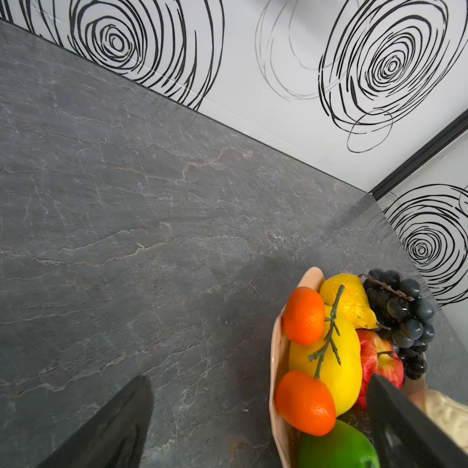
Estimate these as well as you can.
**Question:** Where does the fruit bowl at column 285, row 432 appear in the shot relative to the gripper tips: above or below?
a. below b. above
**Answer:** a.

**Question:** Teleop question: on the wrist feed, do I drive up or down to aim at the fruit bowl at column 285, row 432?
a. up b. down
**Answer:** b.

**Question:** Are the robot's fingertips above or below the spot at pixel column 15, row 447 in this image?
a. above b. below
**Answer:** a.

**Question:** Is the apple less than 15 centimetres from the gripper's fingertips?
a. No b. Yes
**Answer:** a.

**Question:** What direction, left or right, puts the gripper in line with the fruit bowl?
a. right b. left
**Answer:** a.

